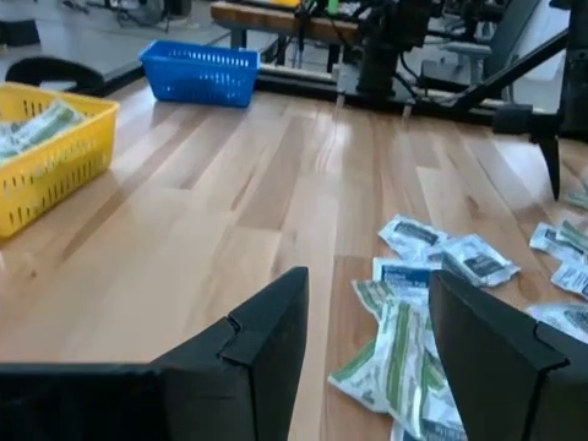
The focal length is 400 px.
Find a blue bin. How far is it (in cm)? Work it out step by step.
Position in the image: (196, 74)
Edges: (145, 68), (254, 79)
Size in pixels = sqrt((254 - 145)^2 + (79 - 68)^2) = 110 px
Actual size: about 14.0 cm
Depth = focal length * actual size / size in pixels = 400 * 14.0 / 110 = 50.9 cm
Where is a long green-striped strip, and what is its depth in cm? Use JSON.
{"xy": [403, 317], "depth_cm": 25.2}
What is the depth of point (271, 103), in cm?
61.0
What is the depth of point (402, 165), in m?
0.477
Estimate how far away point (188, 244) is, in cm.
29.8
